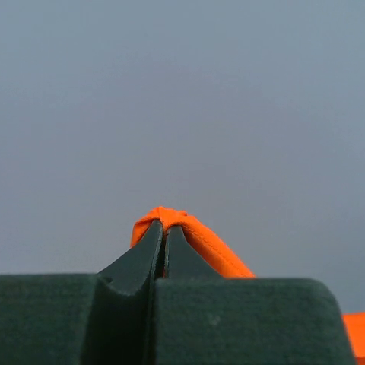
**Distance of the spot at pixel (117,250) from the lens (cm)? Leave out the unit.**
65.8

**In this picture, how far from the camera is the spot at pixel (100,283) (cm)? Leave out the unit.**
3.9

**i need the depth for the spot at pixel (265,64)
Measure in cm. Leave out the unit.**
50.9

